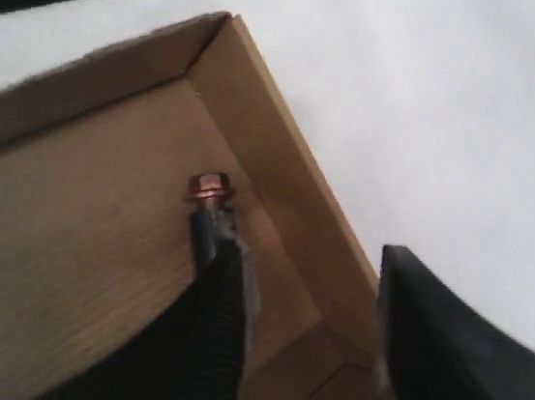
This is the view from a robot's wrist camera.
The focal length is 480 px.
Let me check the distance from the copper bolt at 209,187 to the cardboard box at 106,134. Roughly is fine. Write numbers in words.
=> five centimetres
How much jaw opening does the copper bolt require? Roughly is fine. Write numbers in words.
=> two centimetres
How far does the camera sit from the copper bolt? Roughly is fine. Write numbers in words.
=> twenty-one centimetres
